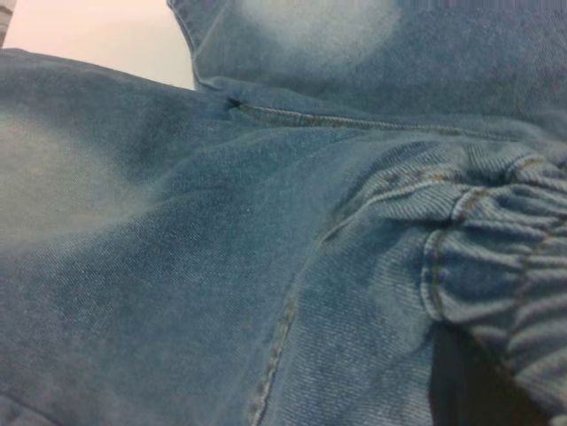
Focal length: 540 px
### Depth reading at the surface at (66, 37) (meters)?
0.67 metres

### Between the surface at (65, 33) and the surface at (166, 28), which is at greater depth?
the surface at (65, 33)

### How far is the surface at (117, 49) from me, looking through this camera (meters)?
0.58 metres

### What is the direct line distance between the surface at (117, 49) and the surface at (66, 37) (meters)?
0.13 metres

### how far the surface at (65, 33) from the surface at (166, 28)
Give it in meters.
0.22 metres

